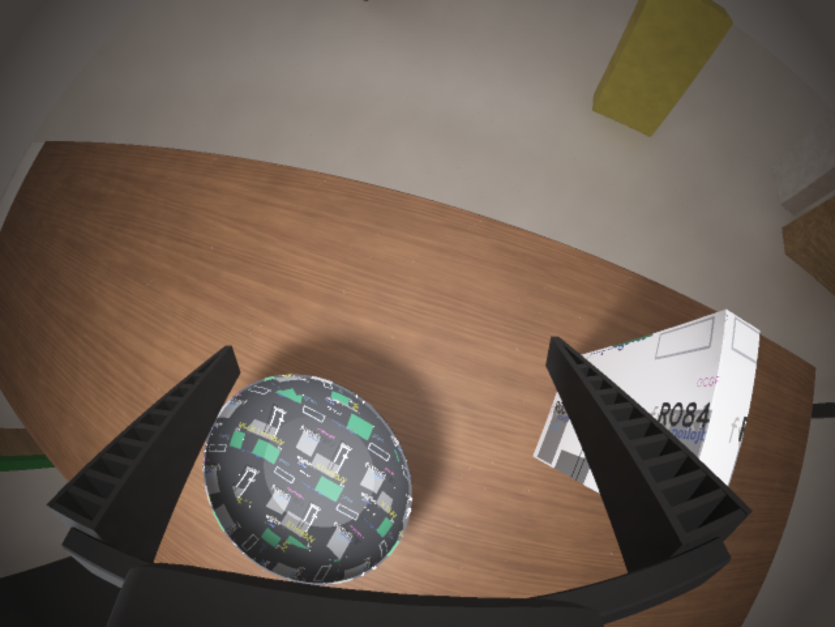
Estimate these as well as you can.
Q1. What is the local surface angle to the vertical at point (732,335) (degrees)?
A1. 89

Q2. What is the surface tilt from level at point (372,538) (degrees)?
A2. 51

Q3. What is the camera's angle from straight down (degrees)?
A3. 13

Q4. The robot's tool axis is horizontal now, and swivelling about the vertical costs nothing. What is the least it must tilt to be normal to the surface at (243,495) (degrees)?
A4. 42

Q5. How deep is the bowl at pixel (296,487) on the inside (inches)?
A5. 2.2

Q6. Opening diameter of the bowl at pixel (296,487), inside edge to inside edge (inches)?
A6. 7.3

